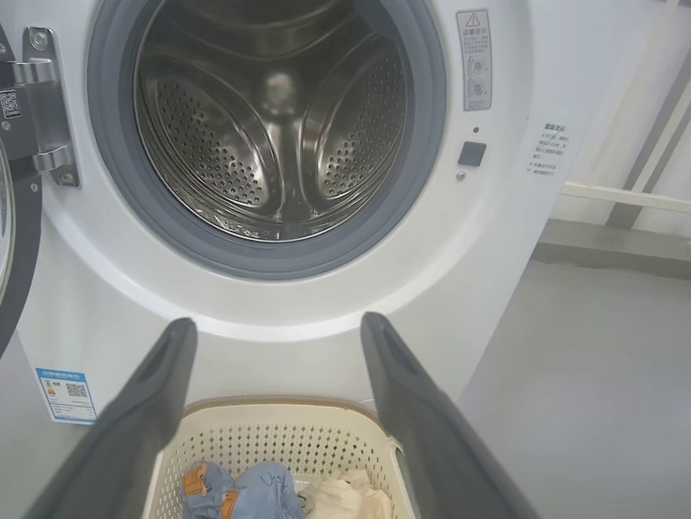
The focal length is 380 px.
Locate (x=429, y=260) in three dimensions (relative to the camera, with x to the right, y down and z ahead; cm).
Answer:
(9.2, 0.2, 44.7)

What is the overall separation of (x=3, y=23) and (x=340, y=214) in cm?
35.5

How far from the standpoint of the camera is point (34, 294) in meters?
0.39

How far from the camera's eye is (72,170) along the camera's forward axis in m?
0.35

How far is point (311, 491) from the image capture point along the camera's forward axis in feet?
1.53

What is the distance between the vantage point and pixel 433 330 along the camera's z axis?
0.48 m

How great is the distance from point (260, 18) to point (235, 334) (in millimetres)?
492

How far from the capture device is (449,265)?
439mm

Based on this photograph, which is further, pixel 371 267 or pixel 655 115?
pixel 655 115

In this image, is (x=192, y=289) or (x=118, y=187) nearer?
(x=118, y=187)

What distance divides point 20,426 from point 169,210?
440mm

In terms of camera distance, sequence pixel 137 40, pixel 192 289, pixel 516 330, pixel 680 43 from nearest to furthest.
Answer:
pixel 137 40
pixel 192 289
pixel 516 330
pixel 680 43

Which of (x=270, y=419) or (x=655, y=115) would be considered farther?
(x=655, y=115)

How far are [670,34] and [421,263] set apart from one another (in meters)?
1.39

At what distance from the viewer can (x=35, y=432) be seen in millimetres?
495

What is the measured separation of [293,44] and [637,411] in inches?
37.98

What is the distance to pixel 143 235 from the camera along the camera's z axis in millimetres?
397

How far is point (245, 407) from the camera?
47.3 cm

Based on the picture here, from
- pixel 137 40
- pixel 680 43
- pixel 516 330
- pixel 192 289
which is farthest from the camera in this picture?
pixel 680 43

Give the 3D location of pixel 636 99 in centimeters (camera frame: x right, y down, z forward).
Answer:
(91.8, -50.7, 135.3)

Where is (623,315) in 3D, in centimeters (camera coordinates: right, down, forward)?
(77.5, 15.9, 116.7)

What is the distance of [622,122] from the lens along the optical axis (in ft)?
4.54

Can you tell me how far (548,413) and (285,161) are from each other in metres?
0.70
